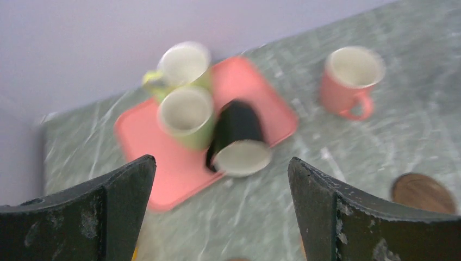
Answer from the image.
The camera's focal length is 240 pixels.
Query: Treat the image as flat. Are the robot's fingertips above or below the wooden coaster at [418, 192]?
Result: Above.
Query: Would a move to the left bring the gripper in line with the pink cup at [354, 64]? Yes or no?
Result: No.
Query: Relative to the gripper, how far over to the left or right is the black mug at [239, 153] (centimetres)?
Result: Right by 2.0 centimetres.
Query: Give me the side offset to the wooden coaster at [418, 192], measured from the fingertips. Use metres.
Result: Right by 0.304 metres.
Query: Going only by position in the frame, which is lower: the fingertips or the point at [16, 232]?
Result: The point at [16, 232].
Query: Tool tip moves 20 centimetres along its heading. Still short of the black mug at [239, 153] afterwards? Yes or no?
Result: No.
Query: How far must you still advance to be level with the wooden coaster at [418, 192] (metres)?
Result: About 0.080 metres.
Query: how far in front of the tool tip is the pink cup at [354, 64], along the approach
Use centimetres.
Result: About 26.0 centimetres.
